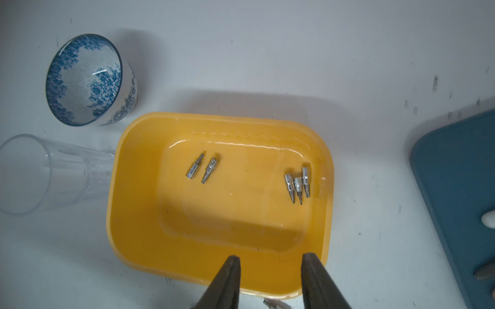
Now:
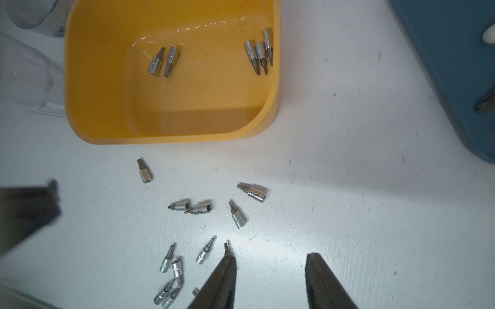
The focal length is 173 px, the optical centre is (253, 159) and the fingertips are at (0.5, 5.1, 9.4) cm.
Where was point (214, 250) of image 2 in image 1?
out of view
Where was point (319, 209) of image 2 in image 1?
out of view
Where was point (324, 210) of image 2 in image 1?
out of view
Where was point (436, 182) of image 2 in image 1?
out of view
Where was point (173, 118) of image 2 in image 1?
[205, 223]
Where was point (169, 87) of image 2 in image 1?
[205, 192]
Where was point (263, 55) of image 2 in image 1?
[301, 189]
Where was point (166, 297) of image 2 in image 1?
out of view
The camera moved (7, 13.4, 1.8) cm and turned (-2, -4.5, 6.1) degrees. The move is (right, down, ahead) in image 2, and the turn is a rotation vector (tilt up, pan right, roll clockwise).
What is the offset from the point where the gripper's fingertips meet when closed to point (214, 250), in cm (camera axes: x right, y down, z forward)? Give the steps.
Same point in image 1: out of view, so can't triangulate
Depth by eye ≈ 21.9 cm
Right of the camera ≈ -5.0 cm
Down from the camera ≈ 10.8 cm
Offset = (right, down, depth) − fingertips = (-5.0, 10.8, 21.9) − (0.5, 5.1, 9.4) = (-5.5, 5.7, 12.5) cm
Between the fingers? no
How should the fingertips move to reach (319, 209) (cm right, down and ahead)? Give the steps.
Same point in image 1: out of view, so can't triangulate
Depth by eye ≈ 19.4 cm
Right of the camera ≈ 7.4 cm
Down from the camera ≈ 5.3 cm
Offset = (right, down, depth) − fingertips = (7.4, 5.3, 19.4) − (0.5, 5.1, 9.4) = (6.9, 0.2, 10.0) cm
Between the fingers? no
